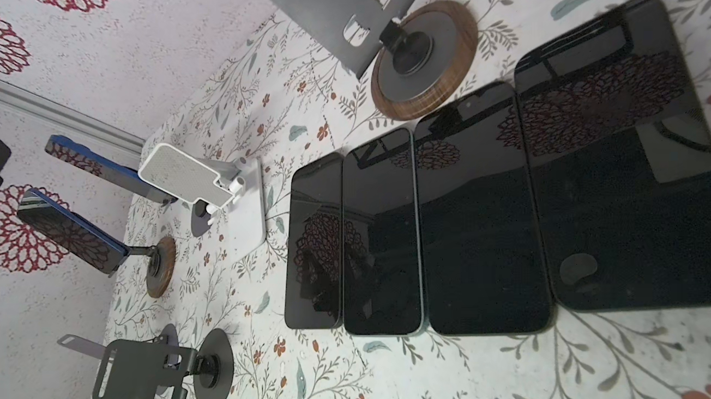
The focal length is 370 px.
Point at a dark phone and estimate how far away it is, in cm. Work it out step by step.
Pixel: (381, 237)
Endpoints: (380, 137), (383, 334)
Size in the image = sqrt((383 - 380)^2 + (334 - 137)^2) = 197 px
Real size: about 14.6 cm
Distance from the camera = focal length * real size / size in the image = 370 * 14.6 / 197 = 27.4 cm
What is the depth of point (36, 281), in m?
0.732
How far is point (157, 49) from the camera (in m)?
0.650
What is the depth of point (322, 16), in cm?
25.1
